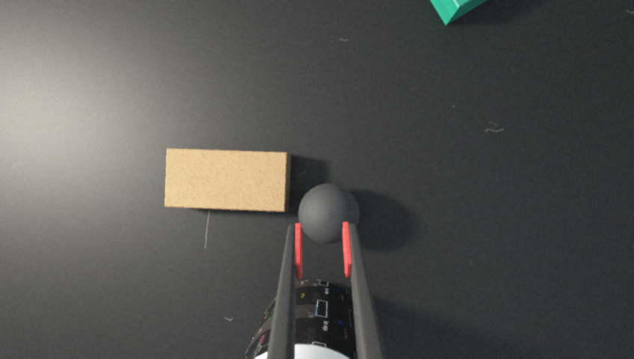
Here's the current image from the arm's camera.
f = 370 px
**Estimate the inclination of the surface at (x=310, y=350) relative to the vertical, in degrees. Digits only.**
45

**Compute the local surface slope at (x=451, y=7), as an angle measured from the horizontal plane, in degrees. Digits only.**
90

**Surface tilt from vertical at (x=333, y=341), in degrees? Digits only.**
0

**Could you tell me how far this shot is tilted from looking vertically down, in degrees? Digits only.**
2

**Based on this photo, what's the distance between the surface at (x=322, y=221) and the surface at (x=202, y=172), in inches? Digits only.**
3

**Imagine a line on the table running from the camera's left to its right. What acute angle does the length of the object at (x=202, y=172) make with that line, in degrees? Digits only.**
2

